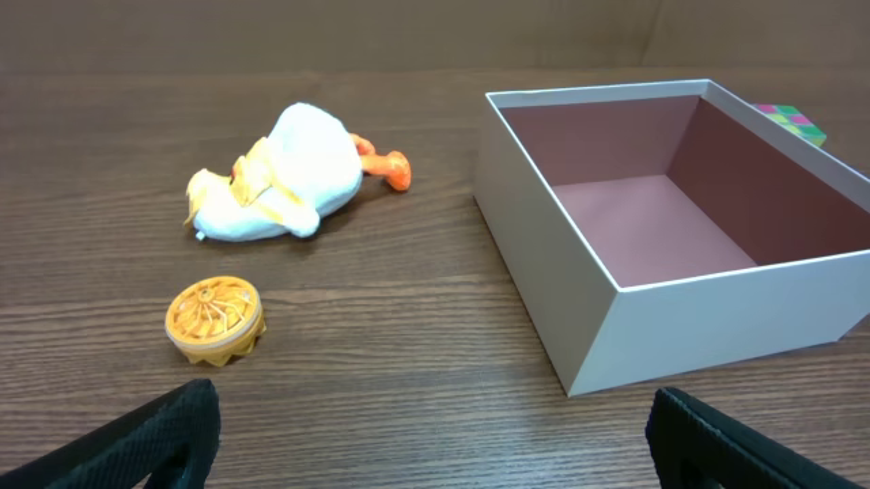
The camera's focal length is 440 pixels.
Rotating the picture 90 degrees counterclockwise, which would sit farther right, the round toy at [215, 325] or the duck? the round toy
Would a small move of the gripper to the camera's left take it farther from the round toy? no
Are both of these false from the camera's view: 'the duck is left of the gripper' and 'the gripper is right of the duck'? no
To remove the round toy from the shot by discarding one half, right or left, which half goes? left
With the camera held level facing north, which way from centre lies the duck, west or east? west
